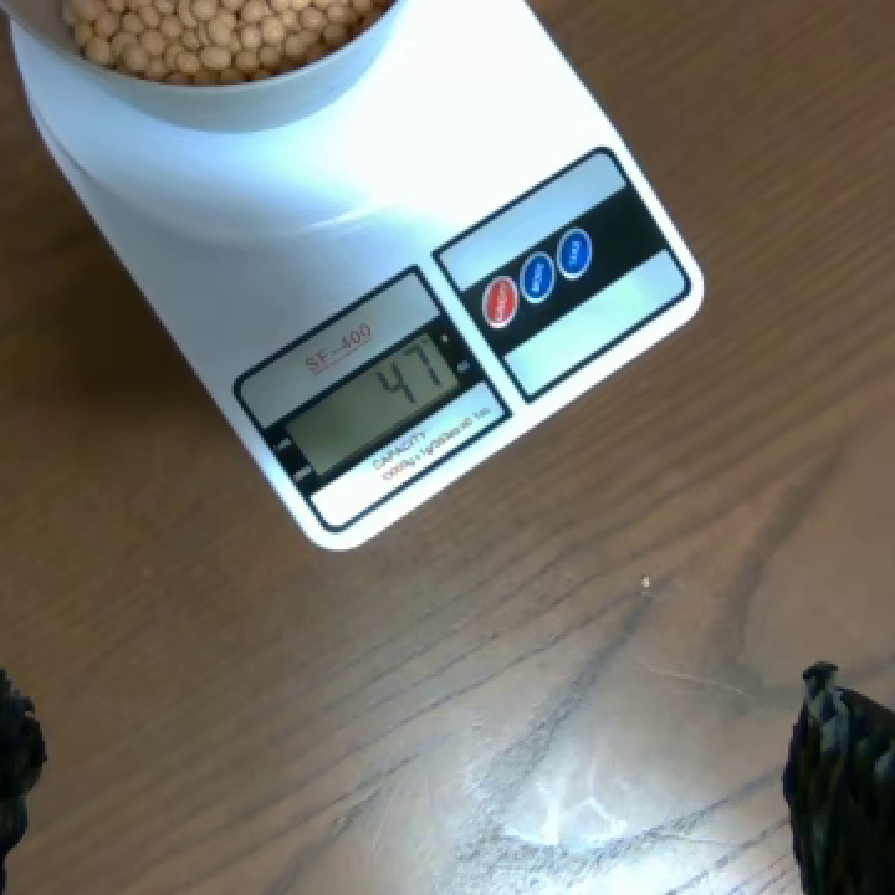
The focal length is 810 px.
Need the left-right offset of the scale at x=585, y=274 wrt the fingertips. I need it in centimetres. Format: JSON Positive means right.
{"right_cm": 5.3}
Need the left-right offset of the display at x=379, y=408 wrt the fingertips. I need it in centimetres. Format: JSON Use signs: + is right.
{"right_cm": -1.2}
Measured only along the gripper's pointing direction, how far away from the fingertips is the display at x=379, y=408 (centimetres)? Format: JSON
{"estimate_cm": 15.6}
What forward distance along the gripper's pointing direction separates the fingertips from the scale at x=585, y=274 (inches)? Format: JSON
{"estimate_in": 7.2}
